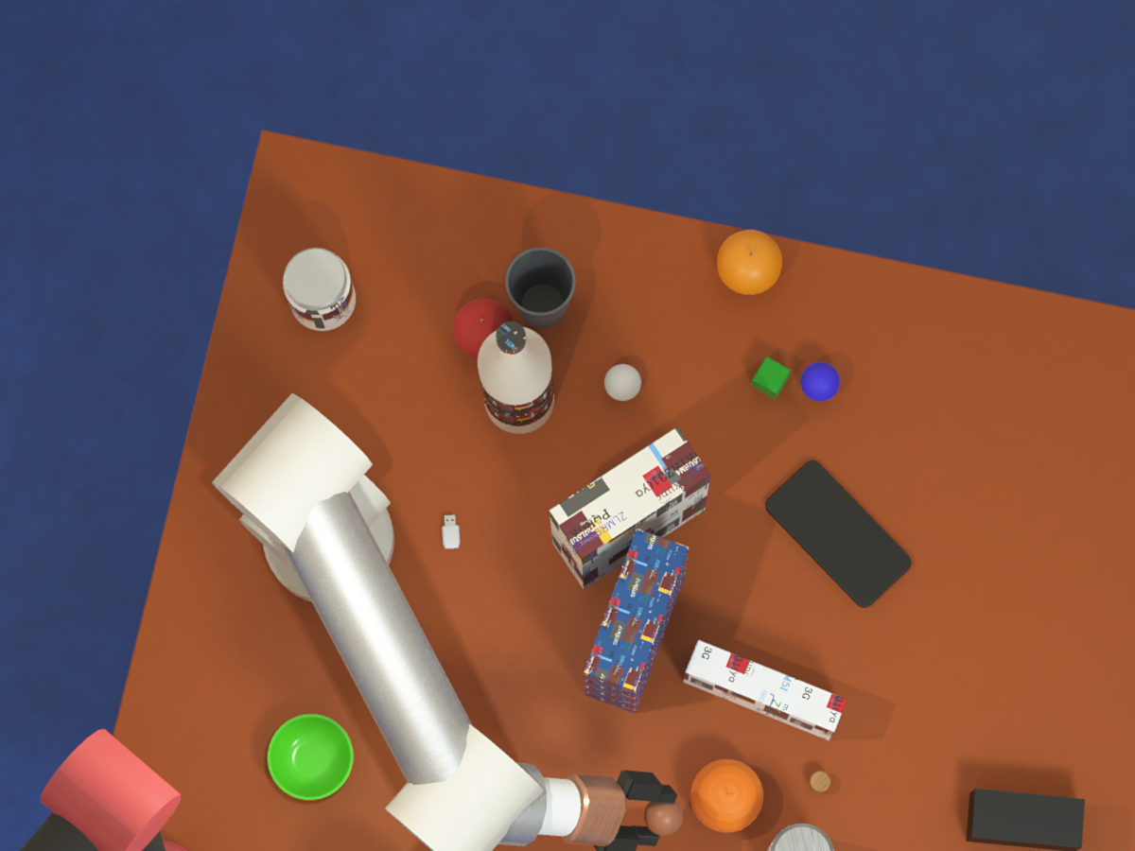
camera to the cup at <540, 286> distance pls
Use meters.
3.48 metres.

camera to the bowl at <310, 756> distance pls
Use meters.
3.38 metres.

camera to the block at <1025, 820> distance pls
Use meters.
3.31 metres.

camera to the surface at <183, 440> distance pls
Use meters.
4.29 metres.

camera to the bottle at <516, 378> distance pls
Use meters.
3.24 metres.

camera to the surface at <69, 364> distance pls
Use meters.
4.31 metres.

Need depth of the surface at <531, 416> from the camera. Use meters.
3.38 metres.

